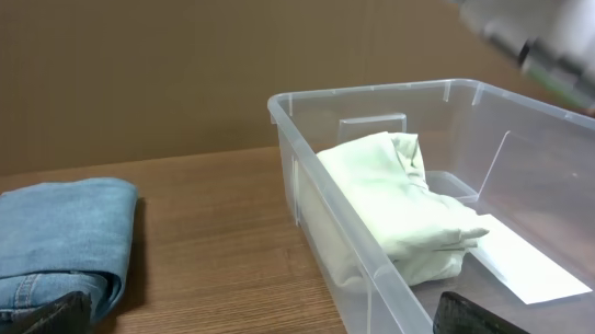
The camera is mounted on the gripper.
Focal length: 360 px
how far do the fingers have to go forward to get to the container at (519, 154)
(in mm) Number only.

298

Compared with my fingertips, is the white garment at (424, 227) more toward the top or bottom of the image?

top

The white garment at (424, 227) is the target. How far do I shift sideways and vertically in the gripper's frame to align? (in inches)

right 5.0, down 3.4

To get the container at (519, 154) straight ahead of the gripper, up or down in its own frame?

down

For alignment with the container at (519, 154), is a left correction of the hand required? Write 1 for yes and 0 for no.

0

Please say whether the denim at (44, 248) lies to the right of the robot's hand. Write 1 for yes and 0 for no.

0

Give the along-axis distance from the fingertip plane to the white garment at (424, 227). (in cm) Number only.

17.3

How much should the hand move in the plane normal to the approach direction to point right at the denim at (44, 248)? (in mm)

left 210, down 129

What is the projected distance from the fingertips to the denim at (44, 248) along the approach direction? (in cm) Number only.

20.1

